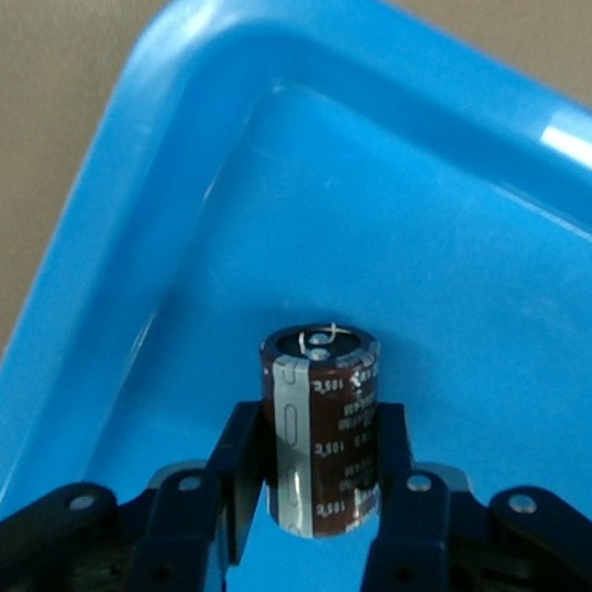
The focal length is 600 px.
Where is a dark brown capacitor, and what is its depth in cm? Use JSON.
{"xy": [321, 390], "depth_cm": 13.9}
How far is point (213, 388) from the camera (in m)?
0.174
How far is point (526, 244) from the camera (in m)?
0.165
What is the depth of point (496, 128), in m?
0.134
